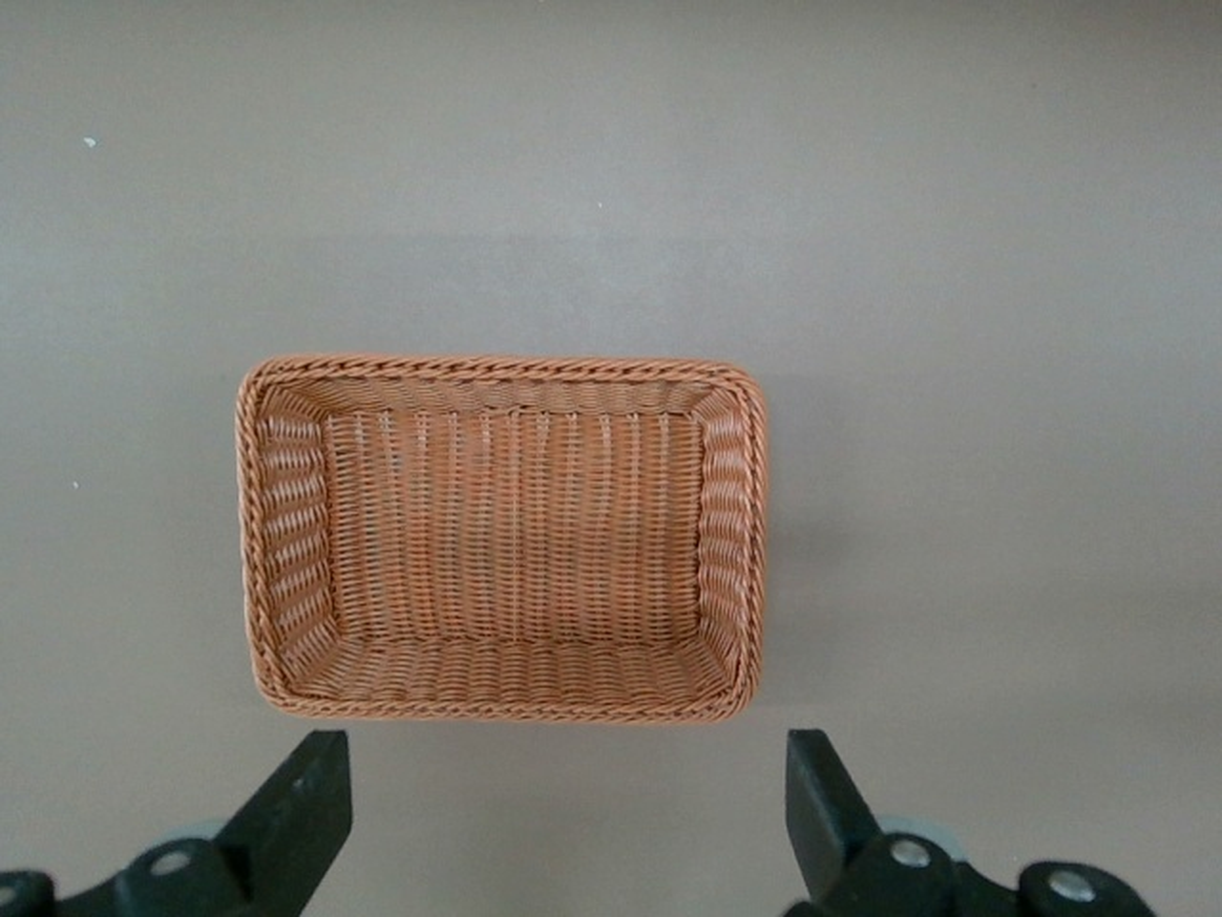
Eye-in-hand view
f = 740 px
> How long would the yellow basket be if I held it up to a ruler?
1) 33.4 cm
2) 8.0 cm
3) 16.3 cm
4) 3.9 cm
1
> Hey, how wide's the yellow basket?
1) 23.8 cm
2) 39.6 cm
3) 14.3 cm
1
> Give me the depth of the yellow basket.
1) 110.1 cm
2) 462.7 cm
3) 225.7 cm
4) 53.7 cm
4
